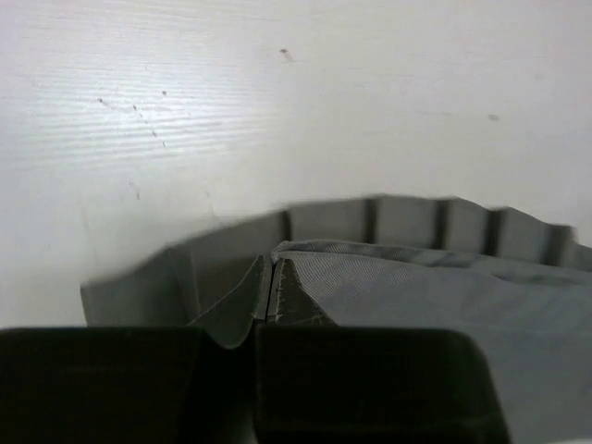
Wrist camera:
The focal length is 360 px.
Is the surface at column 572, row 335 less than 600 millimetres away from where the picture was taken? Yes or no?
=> Yes
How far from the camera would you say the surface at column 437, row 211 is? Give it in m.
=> 0.300 metres
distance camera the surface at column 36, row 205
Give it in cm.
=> 21.0 centimetres
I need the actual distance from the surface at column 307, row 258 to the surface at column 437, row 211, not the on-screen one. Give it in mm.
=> 131 millimetres
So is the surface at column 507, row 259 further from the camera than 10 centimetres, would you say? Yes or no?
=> Yes
